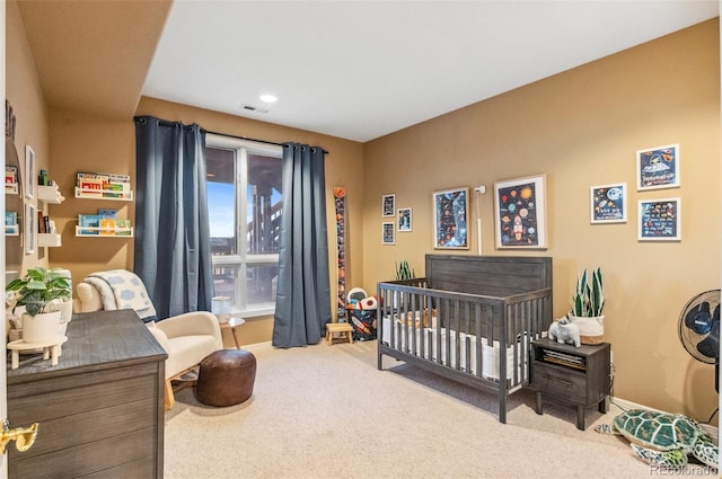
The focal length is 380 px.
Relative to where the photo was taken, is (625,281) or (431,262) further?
(431,262)

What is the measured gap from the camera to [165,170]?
11.5 ft

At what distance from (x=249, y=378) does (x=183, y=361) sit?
1.61 feet

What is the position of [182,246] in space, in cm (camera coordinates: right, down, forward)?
(-164, 6, 347)

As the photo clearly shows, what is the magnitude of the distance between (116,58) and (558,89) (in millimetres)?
3044

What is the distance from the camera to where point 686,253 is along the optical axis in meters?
2.34

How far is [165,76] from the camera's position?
9.77ft

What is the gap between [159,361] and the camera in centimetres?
130

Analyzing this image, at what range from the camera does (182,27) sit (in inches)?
91.0

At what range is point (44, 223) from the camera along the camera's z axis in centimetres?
242

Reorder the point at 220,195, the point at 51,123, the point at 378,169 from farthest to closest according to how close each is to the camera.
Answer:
the point at 378,169 > the point at 220,195 > the point at 51,123

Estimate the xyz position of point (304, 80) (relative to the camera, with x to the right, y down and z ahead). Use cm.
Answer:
(-46, -128, 306)

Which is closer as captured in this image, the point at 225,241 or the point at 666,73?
the point at 666,73

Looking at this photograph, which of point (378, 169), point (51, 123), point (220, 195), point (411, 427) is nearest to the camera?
point (411, 427)

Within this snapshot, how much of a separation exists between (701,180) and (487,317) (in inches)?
59.7

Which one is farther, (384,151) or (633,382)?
(384,151)

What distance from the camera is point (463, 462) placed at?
204 centimetres

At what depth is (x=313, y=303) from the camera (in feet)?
14.0

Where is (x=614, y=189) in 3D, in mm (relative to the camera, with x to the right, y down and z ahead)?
(1775, -348, 2656)

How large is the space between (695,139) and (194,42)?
3.20 metres

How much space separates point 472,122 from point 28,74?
10.7 feet

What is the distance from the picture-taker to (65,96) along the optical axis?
2740 millimetres

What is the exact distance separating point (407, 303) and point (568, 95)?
6.81ft
